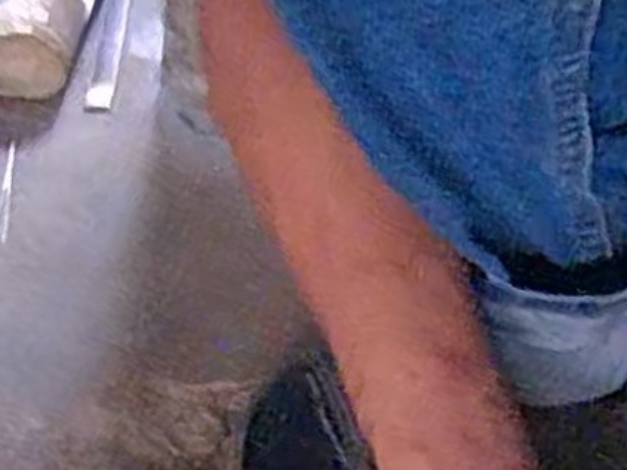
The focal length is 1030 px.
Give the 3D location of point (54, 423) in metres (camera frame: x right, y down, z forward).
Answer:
(-0.131, 0.095, 0.508)

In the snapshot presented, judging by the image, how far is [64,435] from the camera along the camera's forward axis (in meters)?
0.504

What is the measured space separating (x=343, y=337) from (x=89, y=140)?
0.360 m

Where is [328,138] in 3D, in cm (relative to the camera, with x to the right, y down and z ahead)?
(0.5, -3.6, 38.7)

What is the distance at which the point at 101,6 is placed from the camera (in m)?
0.769

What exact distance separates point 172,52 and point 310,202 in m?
0.304

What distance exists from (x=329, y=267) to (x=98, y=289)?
0.240m

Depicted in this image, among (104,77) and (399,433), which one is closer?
(399,433)

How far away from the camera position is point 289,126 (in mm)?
395

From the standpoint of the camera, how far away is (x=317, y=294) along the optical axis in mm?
375

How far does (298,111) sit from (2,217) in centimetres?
29.6

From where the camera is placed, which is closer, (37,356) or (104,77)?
(37,356)

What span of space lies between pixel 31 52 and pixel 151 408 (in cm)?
27.2

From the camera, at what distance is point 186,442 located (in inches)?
19.75

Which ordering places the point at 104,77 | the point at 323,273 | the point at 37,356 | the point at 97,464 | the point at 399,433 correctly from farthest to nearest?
the point at 104,77
the point at 37,356
the point at 97,464
the point at 323,273
the point at 399,433

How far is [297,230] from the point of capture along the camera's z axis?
0.389 m

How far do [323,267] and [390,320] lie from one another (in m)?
0.037

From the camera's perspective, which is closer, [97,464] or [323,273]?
[323,273]

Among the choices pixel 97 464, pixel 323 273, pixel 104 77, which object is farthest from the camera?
pixel 104 77

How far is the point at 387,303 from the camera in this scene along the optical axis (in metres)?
0.358

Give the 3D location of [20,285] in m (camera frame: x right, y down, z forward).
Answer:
(-0.170, 0.029, 0.583)

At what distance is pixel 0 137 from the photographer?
668mm

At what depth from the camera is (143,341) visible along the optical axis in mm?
551
